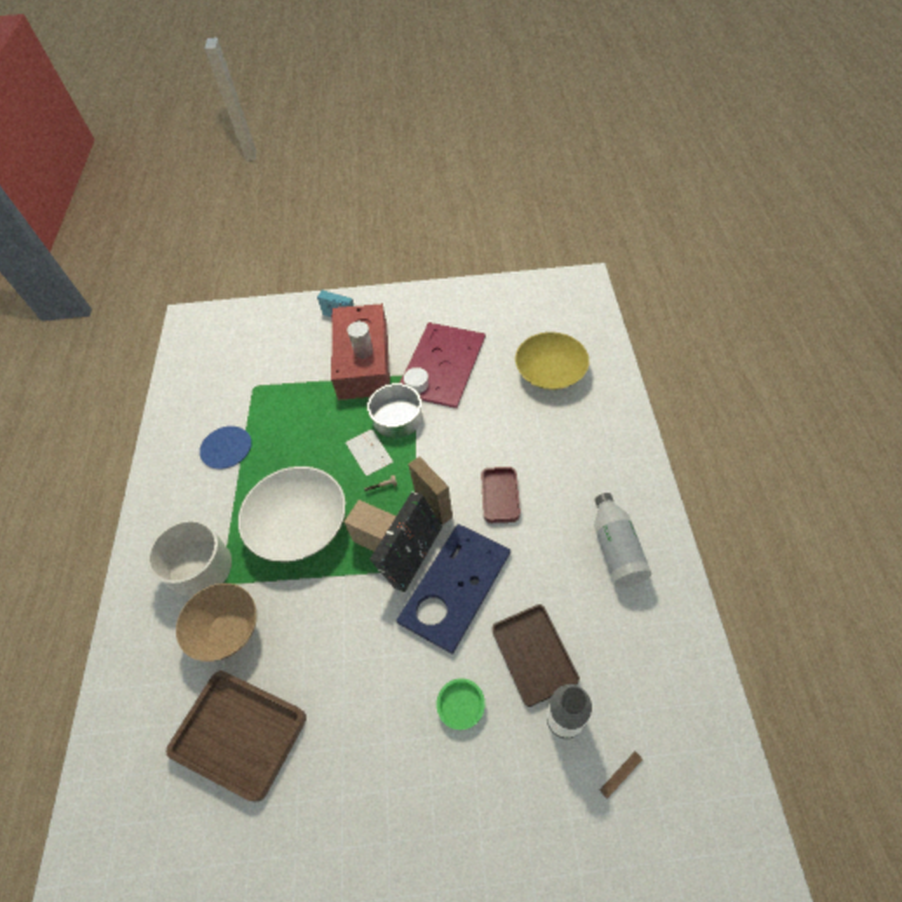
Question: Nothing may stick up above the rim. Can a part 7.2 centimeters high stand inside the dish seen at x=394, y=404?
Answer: no

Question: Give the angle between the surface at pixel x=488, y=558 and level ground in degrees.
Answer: 0

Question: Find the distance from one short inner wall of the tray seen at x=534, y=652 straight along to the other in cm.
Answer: 12.2

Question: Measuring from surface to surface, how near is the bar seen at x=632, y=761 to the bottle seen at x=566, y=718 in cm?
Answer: 6.6

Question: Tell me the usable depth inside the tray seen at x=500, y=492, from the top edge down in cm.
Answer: 1.2

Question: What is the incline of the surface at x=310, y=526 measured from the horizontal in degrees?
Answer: 1

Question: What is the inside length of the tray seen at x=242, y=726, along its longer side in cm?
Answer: 13.9

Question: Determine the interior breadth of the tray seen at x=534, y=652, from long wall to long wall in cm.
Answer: 8.2

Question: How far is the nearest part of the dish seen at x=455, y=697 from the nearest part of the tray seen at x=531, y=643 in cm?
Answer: 4.9

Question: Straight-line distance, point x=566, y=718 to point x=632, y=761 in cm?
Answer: 14.2

